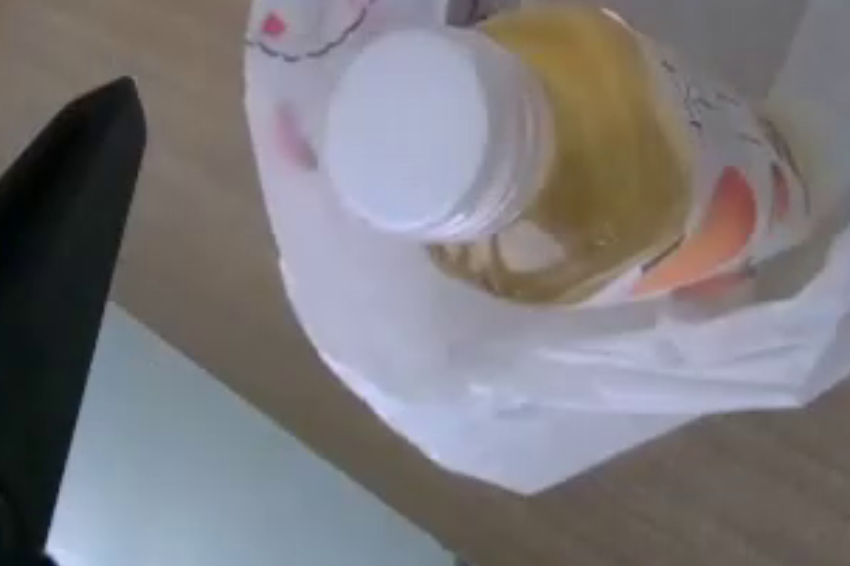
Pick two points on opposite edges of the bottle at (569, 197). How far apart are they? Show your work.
True size ≈ 6.6 cm
Opposite edges: (533, 5), (589, 304)
Size in pixels = √((589 − 533)² + (304 − 5)²) = 304 px
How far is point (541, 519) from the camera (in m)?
0.32
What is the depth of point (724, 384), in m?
0.23
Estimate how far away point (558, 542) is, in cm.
31.2
